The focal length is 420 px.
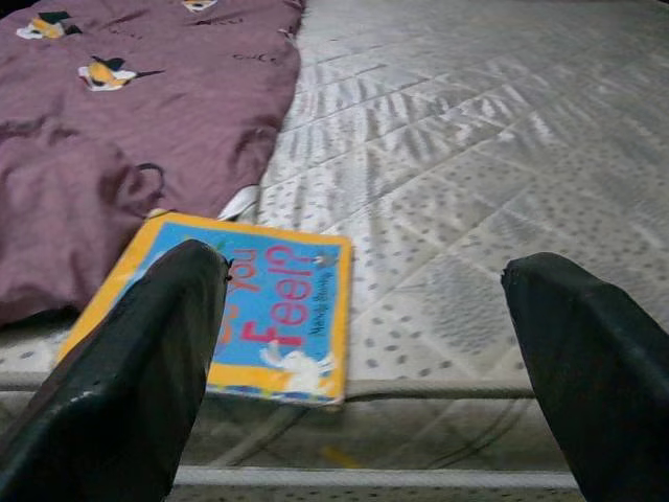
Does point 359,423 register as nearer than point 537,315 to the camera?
No

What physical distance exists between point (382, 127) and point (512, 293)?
0.532 metres

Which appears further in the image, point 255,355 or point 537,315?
point 255,355

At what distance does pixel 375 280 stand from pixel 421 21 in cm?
96.3

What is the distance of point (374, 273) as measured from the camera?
377 millimetres

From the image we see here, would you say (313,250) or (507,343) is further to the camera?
(313,250)

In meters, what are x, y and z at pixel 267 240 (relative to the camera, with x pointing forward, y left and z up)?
(0.391, 0.060, 0.007)

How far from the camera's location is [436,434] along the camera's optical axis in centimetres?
29.1

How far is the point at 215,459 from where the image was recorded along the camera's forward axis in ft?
0.984

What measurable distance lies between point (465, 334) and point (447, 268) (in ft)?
0.238

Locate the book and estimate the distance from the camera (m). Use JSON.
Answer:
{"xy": [246, 309], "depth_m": 0.325}

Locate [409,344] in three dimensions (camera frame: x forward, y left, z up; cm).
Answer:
(32.0, -5.7, -7.3)

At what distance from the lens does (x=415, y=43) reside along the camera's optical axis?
3.047 ft

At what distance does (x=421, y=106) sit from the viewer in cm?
66.4

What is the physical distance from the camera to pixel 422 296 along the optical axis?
0.357 m

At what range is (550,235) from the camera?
16.60 inches

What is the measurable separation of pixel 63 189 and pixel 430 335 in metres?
0.320

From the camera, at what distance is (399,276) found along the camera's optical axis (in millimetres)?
375
